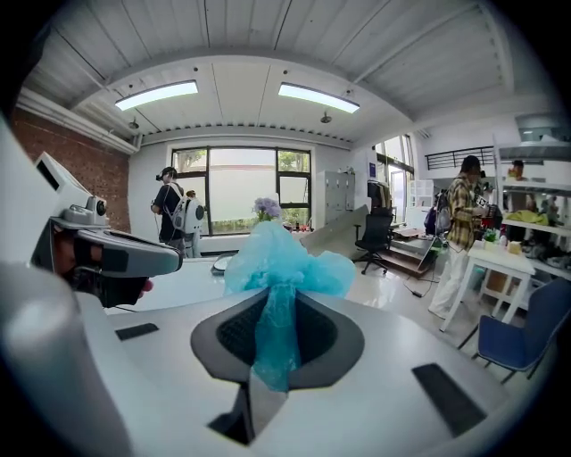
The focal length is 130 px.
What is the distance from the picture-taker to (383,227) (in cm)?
212.5

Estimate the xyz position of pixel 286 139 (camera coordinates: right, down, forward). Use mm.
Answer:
(108, -2070, 2974)

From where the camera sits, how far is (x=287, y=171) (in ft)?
11.130

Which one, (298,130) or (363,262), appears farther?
(298,130)

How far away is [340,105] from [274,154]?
2.052m

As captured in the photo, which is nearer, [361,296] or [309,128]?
[361,296]

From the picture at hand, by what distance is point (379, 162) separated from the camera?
415.0 cm

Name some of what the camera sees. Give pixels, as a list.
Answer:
- bag [280, 263]

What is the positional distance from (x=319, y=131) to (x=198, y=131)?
2.826 metres

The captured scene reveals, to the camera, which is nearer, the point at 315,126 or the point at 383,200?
the point at 315,126

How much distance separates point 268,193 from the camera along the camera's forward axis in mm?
3350

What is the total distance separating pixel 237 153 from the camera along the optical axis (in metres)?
3.035

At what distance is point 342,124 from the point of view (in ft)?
8.164

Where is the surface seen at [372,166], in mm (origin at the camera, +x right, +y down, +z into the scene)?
(2921, -1897, 3724)

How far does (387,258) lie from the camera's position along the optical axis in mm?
2117

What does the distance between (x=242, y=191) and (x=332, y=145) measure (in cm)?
265.4

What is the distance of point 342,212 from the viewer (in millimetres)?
3095

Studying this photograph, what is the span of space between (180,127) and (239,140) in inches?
54.31
